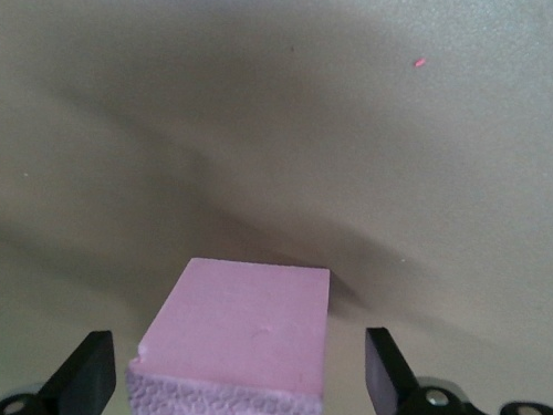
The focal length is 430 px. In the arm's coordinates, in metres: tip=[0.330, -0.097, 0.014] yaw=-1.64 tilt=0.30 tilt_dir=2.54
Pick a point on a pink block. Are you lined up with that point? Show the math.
Pink block: pixel (226, 370)
Where the gripper would land: (240, 334)
Offset right in the picture: about 0.004 m
Offset up in the picture: about 0.020 m (as if seen from straight overhead; perspective puts the point's pixel below the landing spot)
Picture right, in the arm's axes = (cos(yaw), sin(yaw)) = (cos(-1.64), sin(-1.64)) = (-0.069, -0.998)
Picture up, in the arm's axes = (-sin(yaw), cos(yaw)) = (0.998, -0.069)
Move = offset right * picture right + offset up * picture up = 0.004 * (-0.069, -0.998) + 0.020 * (0.998, -0.069) = (0.020, -0.005) m
Target = tip + move = (0.330, -0.097) + (0.020, -0.005) = (0.350, -0.102) m
Length of the move = sqrt(0.020^2 + (-0.005)^2) = 0.021 m
Lined up (within 0.02 m)? 0.021 >= 0.02, so no
